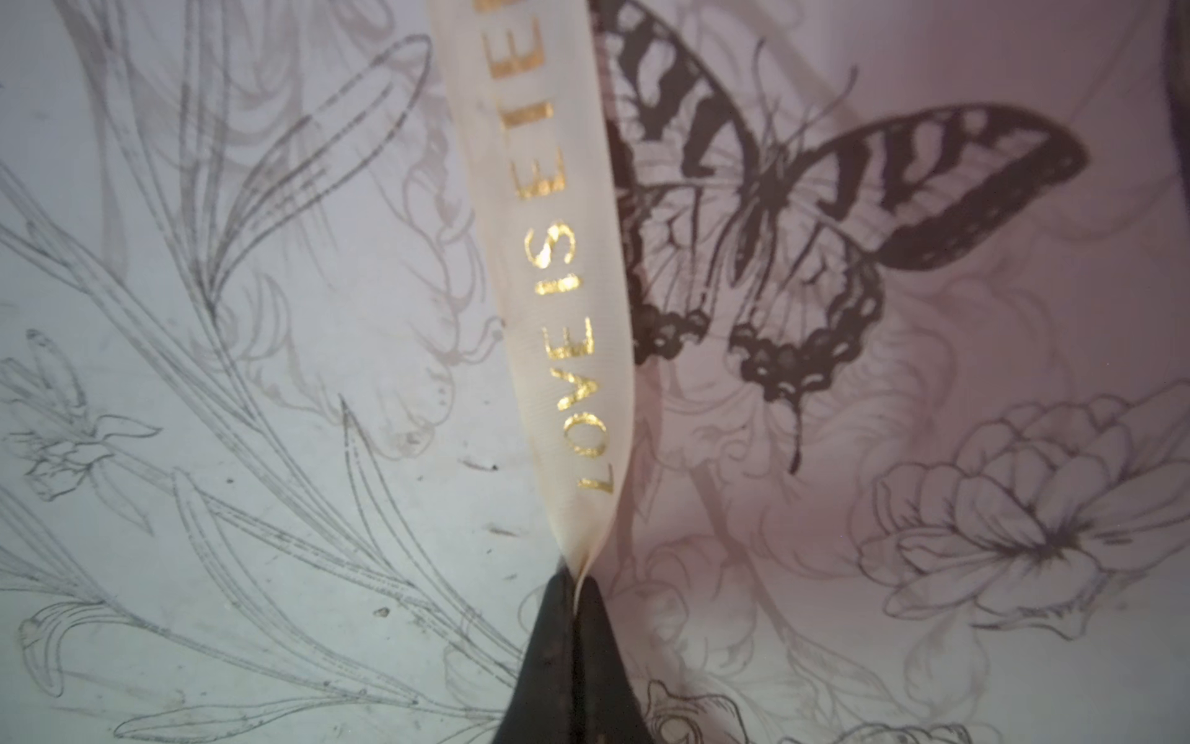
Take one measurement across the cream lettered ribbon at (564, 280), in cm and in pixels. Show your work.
True span ≈ 2.4 cm
Edges: (495, 292), (623, 270)
Span in pixels = √((623 − 495)² + (292 − 270)²) = 130 px
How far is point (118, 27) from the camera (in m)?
0.069
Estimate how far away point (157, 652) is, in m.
0.111
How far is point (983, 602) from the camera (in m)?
0.090
